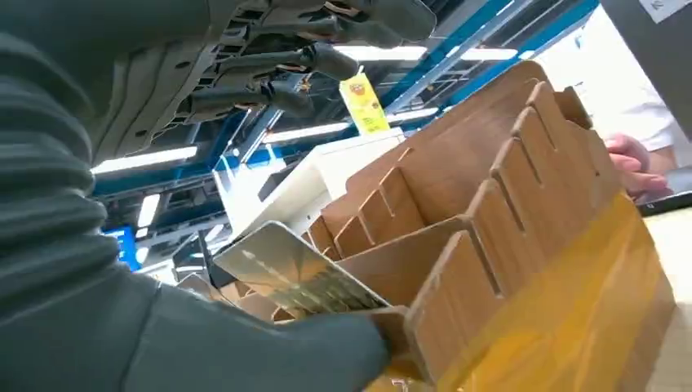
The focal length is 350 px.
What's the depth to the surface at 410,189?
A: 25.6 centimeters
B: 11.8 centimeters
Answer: A
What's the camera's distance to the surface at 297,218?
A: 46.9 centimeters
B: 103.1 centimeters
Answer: B
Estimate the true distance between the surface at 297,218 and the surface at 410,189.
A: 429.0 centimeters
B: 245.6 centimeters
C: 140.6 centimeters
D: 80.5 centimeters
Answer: D
